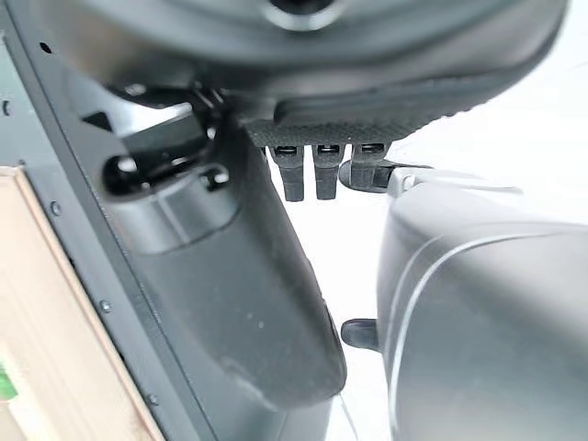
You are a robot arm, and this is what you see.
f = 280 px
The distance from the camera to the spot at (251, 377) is 9cm.
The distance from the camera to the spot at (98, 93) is 5cm.
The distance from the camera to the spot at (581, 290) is 7cm.
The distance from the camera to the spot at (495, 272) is 8cm.
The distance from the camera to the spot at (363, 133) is 8cm.
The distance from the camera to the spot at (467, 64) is 5cm.
